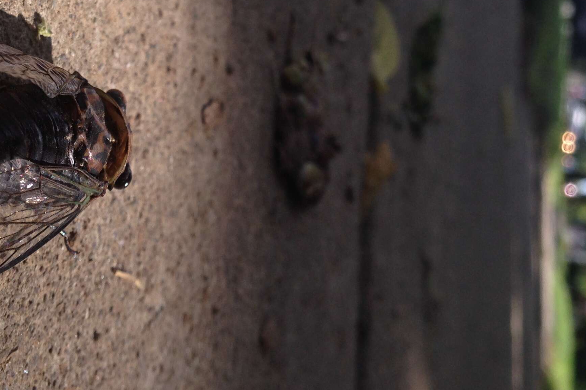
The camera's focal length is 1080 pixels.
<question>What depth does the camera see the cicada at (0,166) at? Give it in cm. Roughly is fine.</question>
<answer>approx. 19 centimetres</answer>
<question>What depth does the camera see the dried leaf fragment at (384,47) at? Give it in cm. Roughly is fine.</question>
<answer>approx. 35 centimetres</answer>
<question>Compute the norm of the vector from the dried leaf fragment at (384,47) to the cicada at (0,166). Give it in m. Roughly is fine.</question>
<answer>approx. 0.19 metres</answer>
